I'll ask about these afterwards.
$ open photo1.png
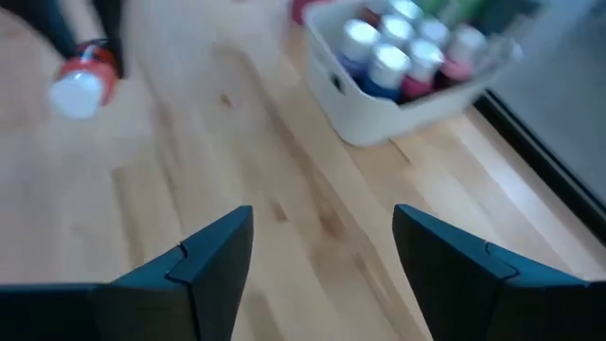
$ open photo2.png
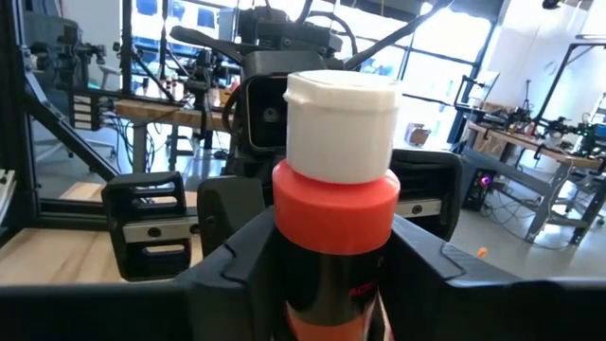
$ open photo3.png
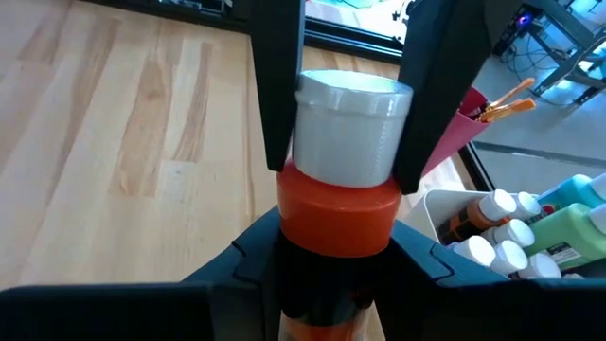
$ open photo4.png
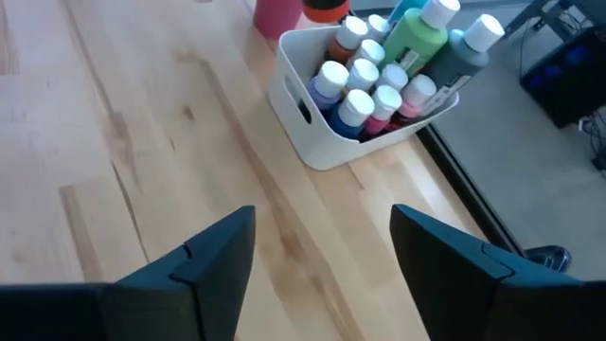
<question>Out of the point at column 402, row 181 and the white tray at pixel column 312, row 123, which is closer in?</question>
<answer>the white tray at pixel column 312, row 123</answer>
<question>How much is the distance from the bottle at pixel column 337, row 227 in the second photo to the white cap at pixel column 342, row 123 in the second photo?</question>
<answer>2.4 centimetres</answer>
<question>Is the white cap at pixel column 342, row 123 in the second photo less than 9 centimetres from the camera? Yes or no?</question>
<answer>yes</answer>
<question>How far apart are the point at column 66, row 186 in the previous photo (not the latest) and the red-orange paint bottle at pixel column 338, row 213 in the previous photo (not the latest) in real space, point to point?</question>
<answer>32.7 centimetres</answer>
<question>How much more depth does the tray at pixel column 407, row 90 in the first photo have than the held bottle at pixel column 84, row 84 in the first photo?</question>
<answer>7.8 centimetres</answer>
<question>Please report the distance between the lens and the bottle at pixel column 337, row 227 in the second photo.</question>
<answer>7.1 centimetres</answer>
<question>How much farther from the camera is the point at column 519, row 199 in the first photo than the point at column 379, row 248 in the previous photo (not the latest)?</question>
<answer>24.1 centimetres</answer>
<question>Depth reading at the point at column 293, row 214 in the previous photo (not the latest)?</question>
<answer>7.5 centimetres</answer>
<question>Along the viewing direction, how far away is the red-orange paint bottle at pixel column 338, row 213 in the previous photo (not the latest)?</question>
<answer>6.8 centimetres</answer>
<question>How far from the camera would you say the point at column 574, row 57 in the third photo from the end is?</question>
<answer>334.0 centimetres</answer>
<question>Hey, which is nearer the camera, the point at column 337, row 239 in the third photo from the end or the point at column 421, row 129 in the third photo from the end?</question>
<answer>the point at column 337, row 239 in the third photo from the end</answer>
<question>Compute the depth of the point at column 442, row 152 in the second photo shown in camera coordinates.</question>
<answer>16.7 centimetres</answer>
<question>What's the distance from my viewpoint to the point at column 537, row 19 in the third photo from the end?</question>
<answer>393.8 centimetres</answer>
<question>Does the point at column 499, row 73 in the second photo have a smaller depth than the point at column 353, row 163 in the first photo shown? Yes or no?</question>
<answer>no</answer>
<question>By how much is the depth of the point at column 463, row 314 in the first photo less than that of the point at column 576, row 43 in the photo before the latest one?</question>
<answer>246.3 centimetres</answer>
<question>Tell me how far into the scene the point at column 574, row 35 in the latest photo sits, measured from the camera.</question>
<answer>197.8 centimetres</answer>
